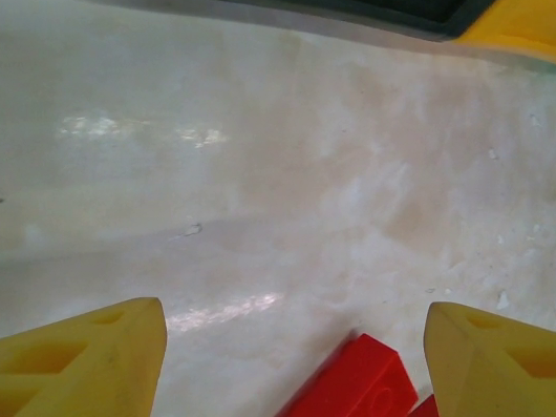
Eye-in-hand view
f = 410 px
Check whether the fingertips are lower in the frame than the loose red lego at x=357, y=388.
no
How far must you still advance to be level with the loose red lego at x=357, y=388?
0.036 meters
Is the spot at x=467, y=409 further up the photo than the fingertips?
no
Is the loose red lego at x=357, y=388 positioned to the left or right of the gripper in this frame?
right
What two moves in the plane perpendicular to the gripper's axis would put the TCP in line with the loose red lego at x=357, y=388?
0.024 meters to the right, 0.072 meters down
